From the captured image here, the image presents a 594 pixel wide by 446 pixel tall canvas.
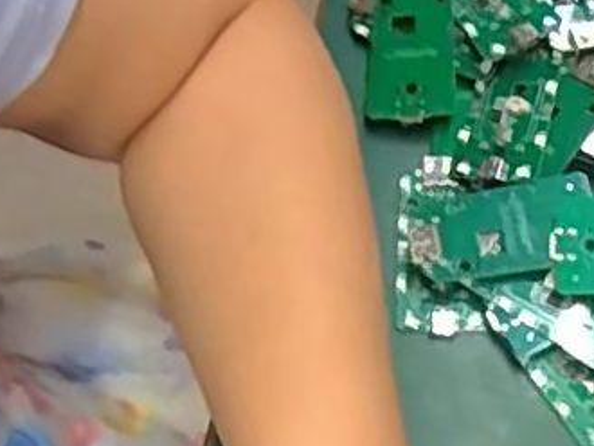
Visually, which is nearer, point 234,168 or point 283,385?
point 283,385

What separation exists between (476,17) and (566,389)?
138 mm

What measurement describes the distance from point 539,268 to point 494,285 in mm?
16

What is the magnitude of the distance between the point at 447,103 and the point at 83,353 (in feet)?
0.554

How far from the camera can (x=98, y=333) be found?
1.401 feet

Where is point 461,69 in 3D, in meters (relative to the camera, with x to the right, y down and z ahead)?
(0.059, -0.055, 0.385)

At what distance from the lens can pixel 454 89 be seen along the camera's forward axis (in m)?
0.383

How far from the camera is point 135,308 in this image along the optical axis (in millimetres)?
435

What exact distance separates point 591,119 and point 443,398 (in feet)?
0.358

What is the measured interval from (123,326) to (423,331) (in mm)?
131

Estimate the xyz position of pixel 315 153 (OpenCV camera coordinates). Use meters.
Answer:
(0.006, -0.020, 0.310)

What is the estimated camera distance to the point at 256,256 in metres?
0.296

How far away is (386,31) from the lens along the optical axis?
39.5 centimetres

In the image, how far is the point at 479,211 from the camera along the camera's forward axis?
1.178 ft

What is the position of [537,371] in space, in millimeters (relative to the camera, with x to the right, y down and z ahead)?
(78, 48, 344)

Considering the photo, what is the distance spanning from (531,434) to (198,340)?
0.373ft

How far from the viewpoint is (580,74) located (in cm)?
37.2

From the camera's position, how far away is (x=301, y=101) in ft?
1.038

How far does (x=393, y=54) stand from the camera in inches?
15.39
